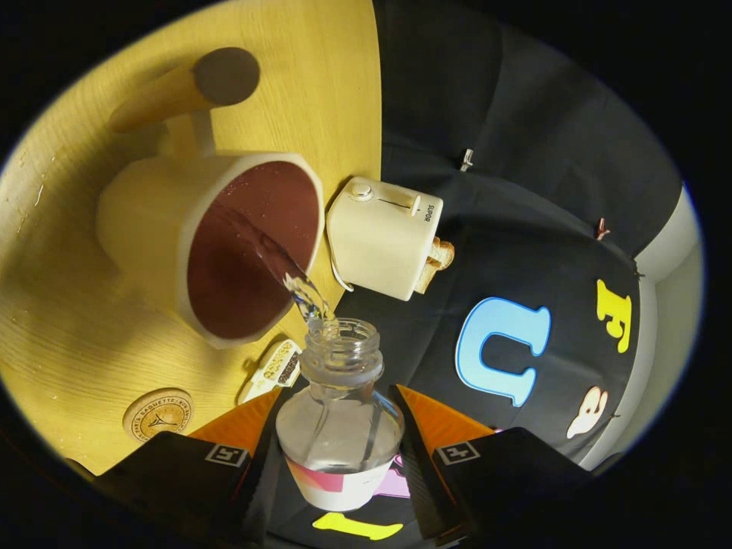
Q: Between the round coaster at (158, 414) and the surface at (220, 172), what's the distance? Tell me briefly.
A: Somewhere around 0.24 m.
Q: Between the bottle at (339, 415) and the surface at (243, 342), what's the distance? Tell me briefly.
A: Somewhere around 0.05 m.
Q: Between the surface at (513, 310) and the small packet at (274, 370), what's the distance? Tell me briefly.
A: Somewhere around 0.62 m.
